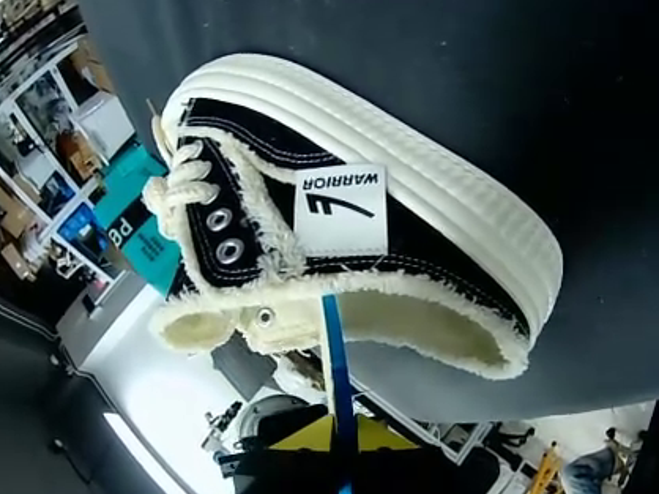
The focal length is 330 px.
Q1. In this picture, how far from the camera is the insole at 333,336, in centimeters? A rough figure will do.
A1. 11 cm.

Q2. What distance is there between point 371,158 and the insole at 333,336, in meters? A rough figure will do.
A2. 0.06 m.

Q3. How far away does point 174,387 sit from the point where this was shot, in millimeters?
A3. 2902 mm.

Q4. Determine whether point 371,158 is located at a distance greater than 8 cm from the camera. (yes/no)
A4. Yes.

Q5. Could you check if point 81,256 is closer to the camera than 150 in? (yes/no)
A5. Yes.

